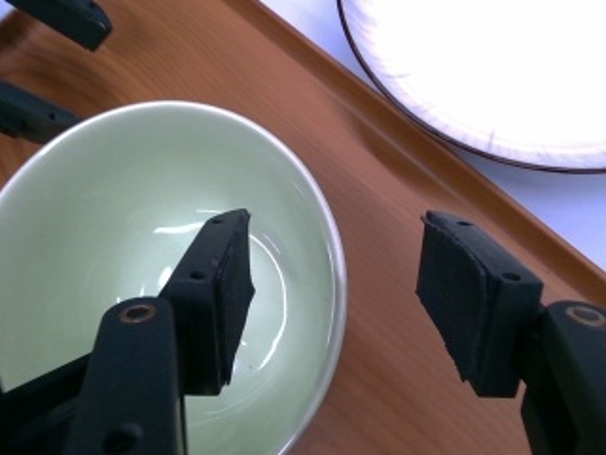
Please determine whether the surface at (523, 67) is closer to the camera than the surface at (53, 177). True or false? False
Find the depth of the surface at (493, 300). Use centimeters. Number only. 7.4
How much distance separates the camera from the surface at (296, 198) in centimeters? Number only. 13.2
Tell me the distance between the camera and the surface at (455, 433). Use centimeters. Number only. 15.4
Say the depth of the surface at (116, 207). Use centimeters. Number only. 16.0
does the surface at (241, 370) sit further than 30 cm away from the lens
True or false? False
